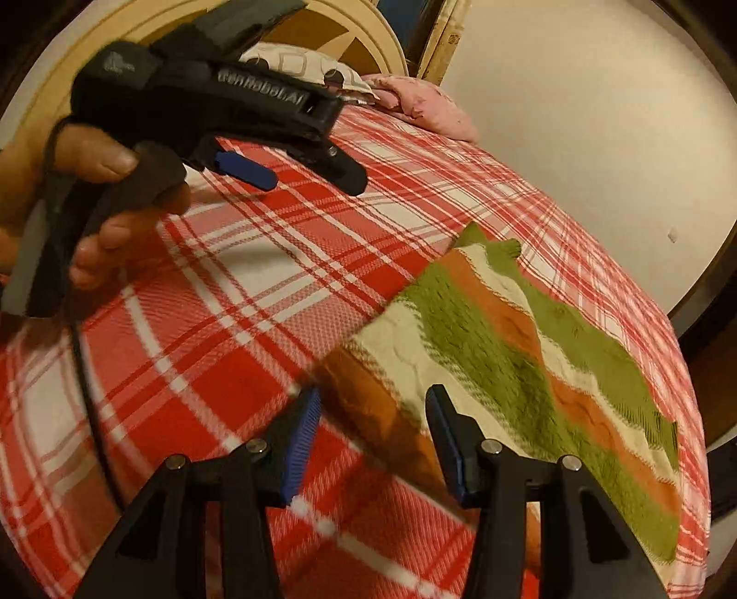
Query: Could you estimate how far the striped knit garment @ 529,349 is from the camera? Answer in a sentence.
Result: The camera is separated from the striped knit garment @ 529,349 by 16.8 centimeters.
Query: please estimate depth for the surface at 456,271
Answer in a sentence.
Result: The estimated depth of the surface at 456,271 from the camera is 19.2 centimeters.
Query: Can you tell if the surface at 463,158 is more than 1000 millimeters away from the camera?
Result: no
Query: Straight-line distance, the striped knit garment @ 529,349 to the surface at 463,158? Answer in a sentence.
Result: The striped knit garment @ 529,349 and the surface at 463,158 sit about 67.9 centimeters from each other.
